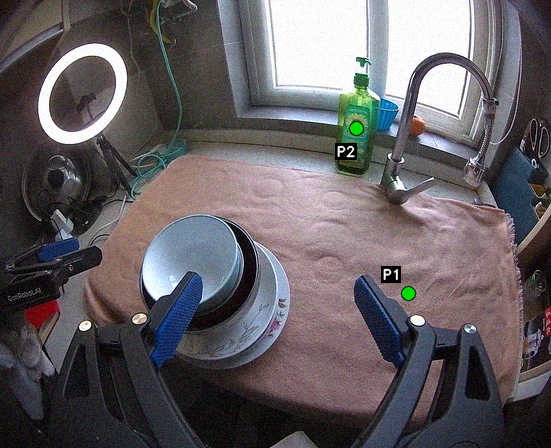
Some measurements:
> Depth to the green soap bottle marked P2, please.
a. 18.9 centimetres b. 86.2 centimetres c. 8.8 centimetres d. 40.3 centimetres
d
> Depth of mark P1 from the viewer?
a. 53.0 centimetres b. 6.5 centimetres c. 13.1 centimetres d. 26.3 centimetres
d
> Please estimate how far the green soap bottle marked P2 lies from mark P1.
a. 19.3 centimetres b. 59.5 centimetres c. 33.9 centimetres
c
